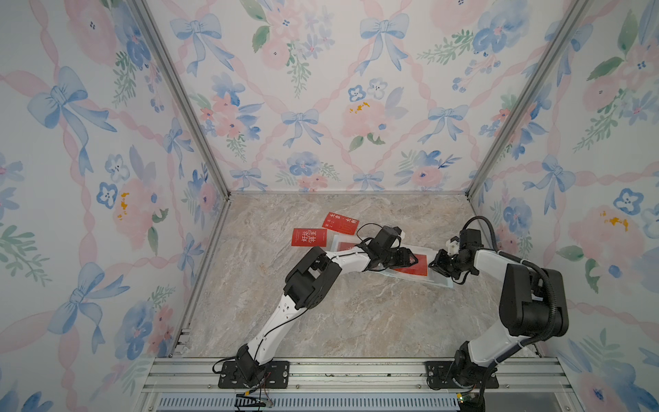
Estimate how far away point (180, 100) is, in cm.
87.9
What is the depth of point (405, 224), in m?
1.124
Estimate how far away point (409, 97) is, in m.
0.924
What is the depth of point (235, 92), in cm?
90.2
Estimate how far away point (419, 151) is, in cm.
109.6
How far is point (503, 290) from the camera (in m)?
0.533
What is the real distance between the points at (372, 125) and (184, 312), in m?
0.990
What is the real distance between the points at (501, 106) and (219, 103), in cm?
102.9
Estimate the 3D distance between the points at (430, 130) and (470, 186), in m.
0.393
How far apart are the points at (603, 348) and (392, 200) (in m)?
0.808
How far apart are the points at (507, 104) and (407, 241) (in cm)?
61.4
